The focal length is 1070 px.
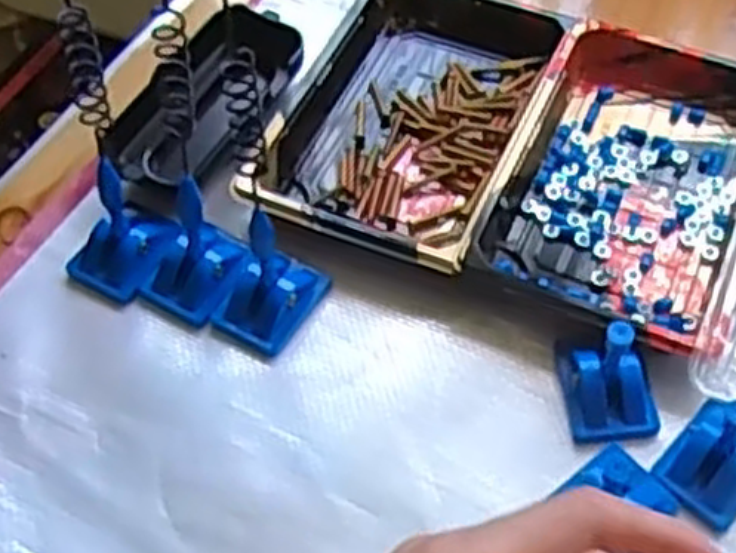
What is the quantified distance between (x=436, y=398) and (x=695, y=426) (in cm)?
10.0

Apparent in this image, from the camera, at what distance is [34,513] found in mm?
412

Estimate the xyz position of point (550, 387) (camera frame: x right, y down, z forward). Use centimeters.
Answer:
(7.3, 4.4, 43.0)

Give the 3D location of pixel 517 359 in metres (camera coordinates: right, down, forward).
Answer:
(0.062, 0.033, 0.438)

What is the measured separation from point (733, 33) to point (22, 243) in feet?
1.233

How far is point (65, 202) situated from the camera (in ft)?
1.635

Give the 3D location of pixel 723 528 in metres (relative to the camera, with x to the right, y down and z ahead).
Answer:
(0.130, 0.092, 0.393)

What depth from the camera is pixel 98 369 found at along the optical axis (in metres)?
0.448

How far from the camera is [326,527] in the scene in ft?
1.319

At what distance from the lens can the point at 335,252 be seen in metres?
0.466

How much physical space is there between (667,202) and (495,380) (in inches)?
4.72

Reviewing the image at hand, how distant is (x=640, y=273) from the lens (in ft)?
1.495

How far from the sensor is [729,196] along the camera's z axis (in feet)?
1.561

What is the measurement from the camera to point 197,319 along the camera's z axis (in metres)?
0.455

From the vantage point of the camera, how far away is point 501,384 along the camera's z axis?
0.432 m
